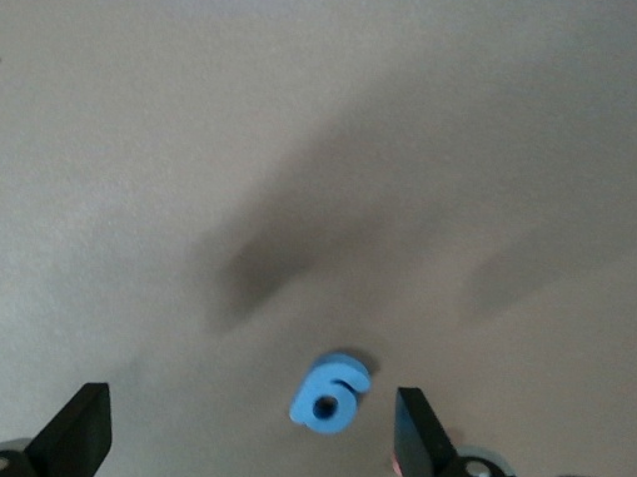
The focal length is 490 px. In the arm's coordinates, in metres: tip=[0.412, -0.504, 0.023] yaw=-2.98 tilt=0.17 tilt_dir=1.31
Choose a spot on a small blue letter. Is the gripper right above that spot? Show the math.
Small blue letter: at (328, 394)
Where the gripper would land: (264, 362)
Gap right in the picture: about 0.026 m
Gap up in the picture: about -0.010 m
Picture right, in the arm's axes = (cos(yaw), sin(yaw)) = (cos(-2.98), sin(-2.98)) = (-0.987, -0.161)
Picture up, in the arm's axes = (-sin(yaw), cos(yaw)) = (0.161, -0.987)
Move = gap right * picture right + gap up * picture up = 0.026 * (-0.987, -0.161) + (-0.010) * (0.161, -0.987) = (-0.027, 0.006) m
Goal = tip + move = (0.412, -0.504) + (-0.027, 0.006) = (0.385, -0.498) m
Distance to move = sqrt((-0.027)^2 + 0.006^2) = 0.028 m
Lined up (within 0.02 m)? 0.028 >= 0.02, so no
